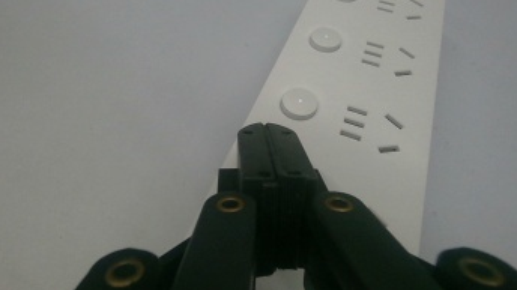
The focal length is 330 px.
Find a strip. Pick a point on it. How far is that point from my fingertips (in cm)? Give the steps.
Where the fingertips would meet: pixel (253, 149), depth ~ 11.2 cm
Strip: pixel (359, 69), depth ~ 15.0 cm
Forward = object depth - fingertip depth = 15.0 - 11.2 = 3.8 cm
Right of the fingertips ~ 5.2 cm
Down from the fingertips ~ -3.5 cm
Straight-line distance = sqrt(forward**2 + right**2 + down**2) = sqrt(3.8**2 + 5.2**2 + (-3.5)**2) = 7.3 cm
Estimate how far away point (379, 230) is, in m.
0.062
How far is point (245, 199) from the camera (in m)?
0.073
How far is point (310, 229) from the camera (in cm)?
7.1
